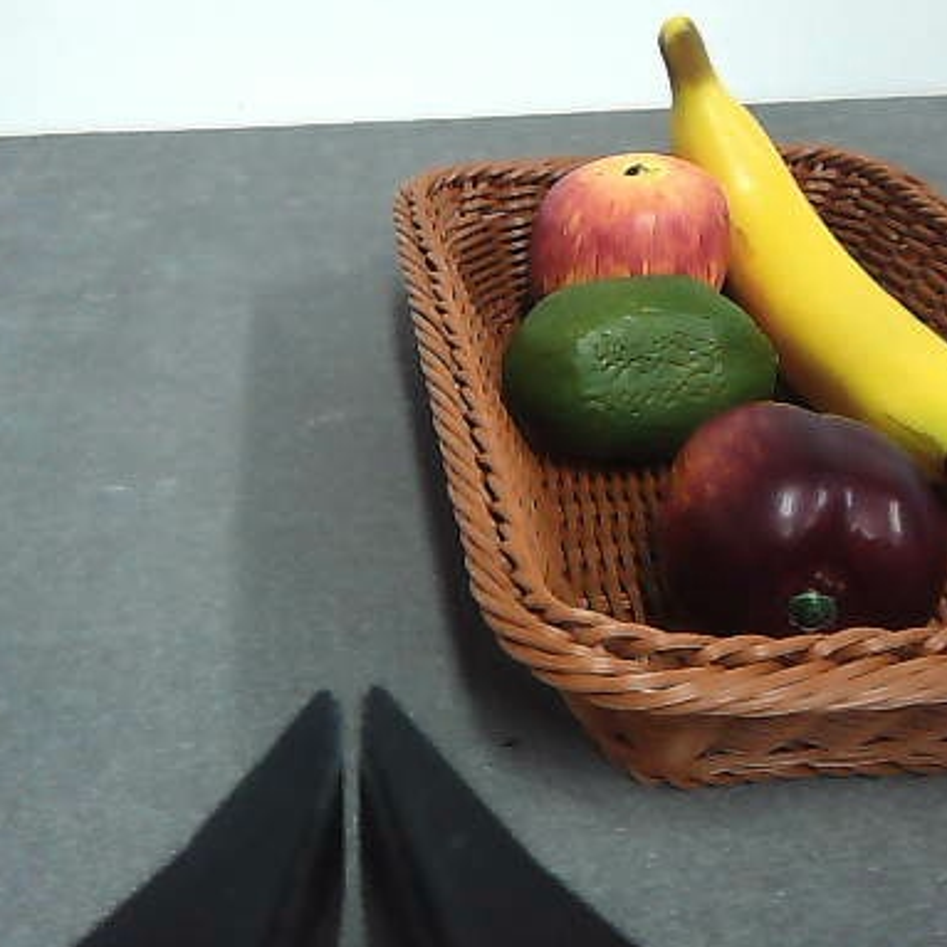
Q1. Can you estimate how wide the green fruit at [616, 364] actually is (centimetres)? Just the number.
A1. 5.6

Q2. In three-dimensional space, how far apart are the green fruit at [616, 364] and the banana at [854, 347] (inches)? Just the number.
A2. 3.0

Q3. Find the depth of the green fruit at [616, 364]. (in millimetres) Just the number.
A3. 327

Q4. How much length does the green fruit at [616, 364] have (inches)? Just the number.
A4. 3.2

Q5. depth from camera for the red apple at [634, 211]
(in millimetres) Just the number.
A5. 371

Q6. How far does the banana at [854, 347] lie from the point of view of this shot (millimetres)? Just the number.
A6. 342

